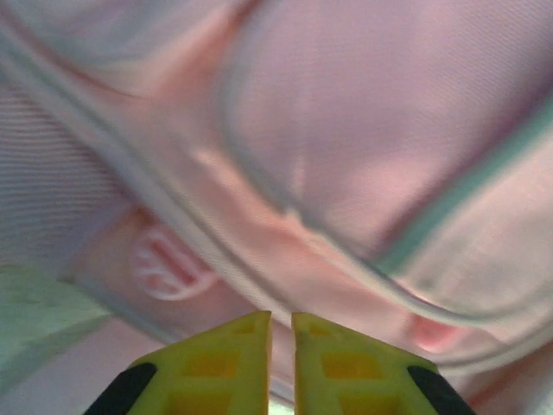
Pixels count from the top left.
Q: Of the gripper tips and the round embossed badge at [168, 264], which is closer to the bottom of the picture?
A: the gripper tips
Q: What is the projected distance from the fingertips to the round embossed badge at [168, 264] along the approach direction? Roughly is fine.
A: 4 centimetres
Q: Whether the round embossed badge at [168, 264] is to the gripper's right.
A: no
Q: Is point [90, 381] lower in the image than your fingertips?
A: yes
